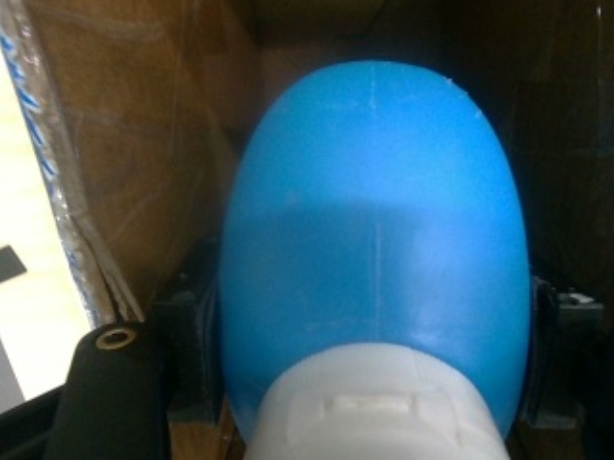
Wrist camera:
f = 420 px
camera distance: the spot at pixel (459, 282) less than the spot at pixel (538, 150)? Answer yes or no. yes
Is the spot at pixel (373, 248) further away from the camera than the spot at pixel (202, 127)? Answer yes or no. no
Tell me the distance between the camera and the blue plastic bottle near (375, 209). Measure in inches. 2.7 inches
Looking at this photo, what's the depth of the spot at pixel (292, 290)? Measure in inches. 2.8 inches
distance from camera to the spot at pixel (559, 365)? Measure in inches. 2.9 inches
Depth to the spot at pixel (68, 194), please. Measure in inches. 2.6 inches
